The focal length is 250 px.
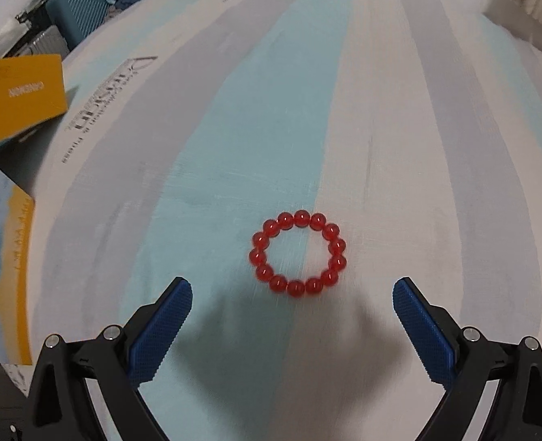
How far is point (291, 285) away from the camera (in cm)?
18.5

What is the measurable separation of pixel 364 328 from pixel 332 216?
97mm

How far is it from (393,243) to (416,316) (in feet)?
0.397

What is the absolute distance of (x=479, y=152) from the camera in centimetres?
23.3

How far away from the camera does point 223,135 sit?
25.5 cm

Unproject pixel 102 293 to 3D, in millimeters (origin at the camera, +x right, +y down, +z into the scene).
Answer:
(-161, 69, 189)

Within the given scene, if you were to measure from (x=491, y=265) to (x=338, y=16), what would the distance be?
0.541 m

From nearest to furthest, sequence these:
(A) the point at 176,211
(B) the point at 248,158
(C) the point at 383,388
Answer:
(C) the point at 383,388 → (A) the point at 176,211 → (B) the point at 248,158

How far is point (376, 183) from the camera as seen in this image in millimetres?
220

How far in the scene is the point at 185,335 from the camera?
0.577 feet

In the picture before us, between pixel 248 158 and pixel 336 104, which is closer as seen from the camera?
pixel 248 158

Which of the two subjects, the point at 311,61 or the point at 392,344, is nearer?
the point at 392,344

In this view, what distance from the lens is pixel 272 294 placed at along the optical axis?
18.5 cm

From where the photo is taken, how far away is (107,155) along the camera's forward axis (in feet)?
0.838

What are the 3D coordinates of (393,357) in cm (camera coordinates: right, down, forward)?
(9.2, 10.8, 15.6)

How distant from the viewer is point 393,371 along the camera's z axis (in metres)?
0.152

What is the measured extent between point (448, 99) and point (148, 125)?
43.2cm

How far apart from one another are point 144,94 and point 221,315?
32.2 centimetres

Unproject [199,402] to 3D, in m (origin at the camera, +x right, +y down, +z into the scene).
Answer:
(-0.061, 0.144, 0.154)

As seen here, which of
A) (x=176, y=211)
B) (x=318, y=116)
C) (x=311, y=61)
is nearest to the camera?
(x=176, y=211)

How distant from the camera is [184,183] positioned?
0.760 feet

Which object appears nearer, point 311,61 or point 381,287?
point 381,287

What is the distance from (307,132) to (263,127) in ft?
0.154
